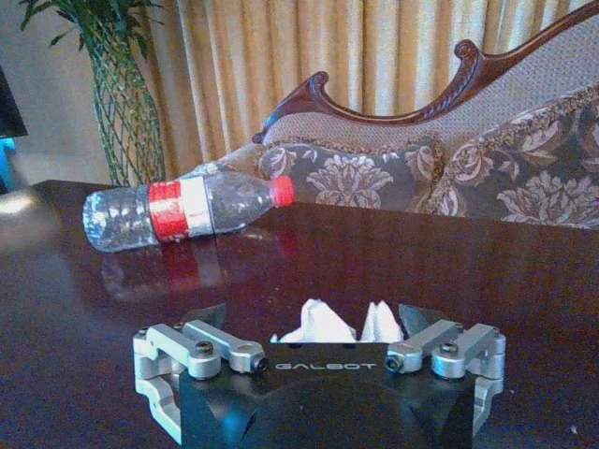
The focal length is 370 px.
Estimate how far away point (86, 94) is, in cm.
248.5
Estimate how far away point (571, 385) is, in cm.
19.6
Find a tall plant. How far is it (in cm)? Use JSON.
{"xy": [109, 27], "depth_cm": 166.2}
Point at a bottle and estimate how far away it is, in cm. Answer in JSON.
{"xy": [125, 217], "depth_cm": 34.9}
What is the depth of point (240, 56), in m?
2.19
